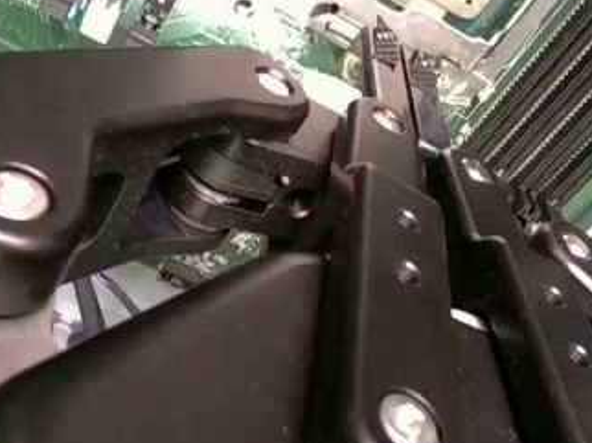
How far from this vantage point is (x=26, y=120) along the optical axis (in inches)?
3.25

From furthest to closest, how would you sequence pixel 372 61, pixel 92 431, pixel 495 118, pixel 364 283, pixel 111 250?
1. pixel 495 118
2. pixel 372 61
3. pixel 111 250
4. pixel 364 283
5. pixel 92 431

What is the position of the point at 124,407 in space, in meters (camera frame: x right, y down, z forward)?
(-0.015, 0.016, 0.064)

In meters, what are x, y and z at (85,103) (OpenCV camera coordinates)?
(-0.026, -0.014, 0.090)

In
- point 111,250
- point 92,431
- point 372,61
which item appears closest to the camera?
point 92,431

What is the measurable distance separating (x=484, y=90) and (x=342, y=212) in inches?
4.22

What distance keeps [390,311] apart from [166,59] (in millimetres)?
52

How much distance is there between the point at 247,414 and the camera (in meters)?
0.070

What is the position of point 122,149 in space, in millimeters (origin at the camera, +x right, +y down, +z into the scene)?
(-22, -9, 95)

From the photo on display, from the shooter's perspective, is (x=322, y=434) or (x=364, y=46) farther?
(x=364, y=46)

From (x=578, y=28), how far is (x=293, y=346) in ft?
0.461

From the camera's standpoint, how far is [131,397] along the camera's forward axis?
65mm

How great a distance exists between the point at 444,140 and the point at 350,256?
59 millimetres

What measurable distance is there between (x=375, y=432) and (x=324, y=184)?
63mm

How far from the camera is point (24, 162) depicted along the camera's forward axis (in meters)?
0.078

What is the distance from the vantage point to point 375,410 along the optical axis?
0.221 ft

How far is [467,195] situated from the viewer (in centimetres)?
12.3

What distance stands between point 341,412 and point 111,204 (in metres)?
0.050

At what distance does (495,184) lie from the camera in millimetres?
131

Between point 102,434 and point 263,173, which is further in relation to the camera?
point 263,173

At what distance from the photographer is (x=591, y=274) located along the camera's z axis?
118 mm

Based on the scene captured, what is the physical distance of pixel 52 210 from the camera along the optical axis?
7.5 cm

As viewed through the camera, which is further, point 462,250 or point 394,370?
point 462,250
